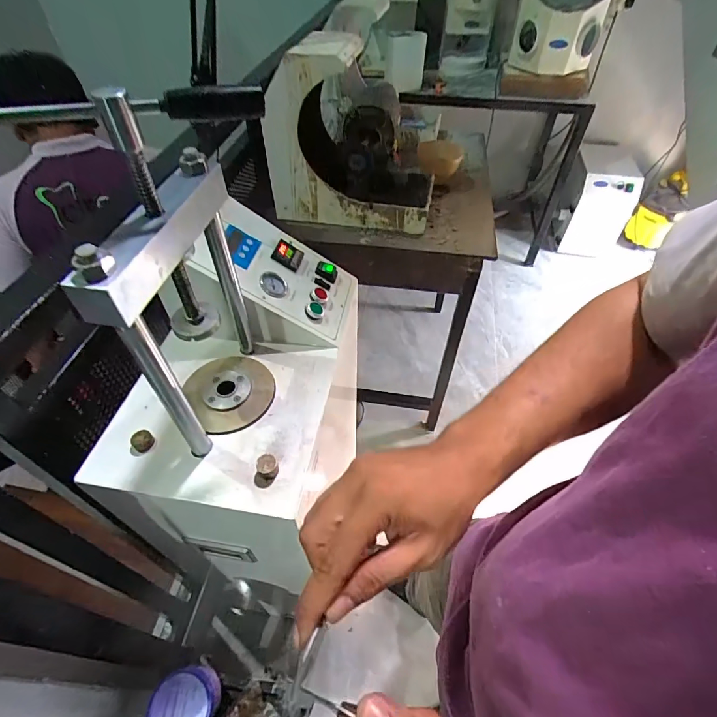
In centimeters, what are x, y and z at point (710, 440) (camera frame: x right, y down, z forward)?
(14.3, 3.3, 16.6)

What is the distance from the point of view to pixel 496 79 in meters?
1.764

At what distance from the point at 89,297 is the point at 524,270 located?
6.854 feet

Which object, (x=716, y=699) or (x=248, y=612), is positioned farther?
(x=248, y=612)

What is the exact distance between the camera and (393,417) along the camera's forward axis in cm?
147.4

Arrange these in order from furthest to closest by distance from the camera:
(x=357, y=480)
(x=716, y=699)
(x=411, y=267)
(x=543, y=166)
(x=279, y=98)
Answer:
(x=543, y=166) → (x=411, y=267) → (x=279, y=98) → (x=357, y=480) → (x=716, y=699)

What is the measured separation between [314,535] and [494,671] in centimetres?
13.7

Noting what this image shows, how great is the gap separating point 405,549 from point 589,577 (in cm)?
9.5

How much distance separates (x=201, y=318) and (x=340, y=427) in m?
0.977

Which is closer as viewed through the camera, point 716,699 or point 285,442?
point 716,699

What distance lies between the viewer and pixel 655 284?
1.002 feet

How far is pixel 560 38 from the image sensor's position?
1.345m

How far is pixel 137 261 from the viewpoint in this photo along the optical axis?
0.336 meters

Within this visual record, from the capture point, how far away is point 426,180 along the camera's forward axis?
3.395ft

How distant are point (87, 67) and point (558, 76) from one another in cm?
154.0

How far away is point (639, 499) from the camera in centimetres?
19.3

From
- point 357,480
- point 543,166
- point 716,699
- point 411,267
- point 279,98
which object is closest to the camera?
point 716,699

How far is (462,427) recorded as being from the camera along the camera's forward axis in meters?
0.302

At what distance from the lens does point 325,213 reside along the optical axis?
0.931 metres

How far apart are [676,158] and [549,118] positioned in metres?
0.659

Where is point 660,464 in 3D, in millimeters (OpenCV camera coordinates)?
(138, 49, 187)

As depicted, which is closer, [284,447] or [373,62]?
[284,447]

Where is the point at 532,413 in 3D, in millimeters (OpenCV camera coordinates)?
(127, 41, 297)
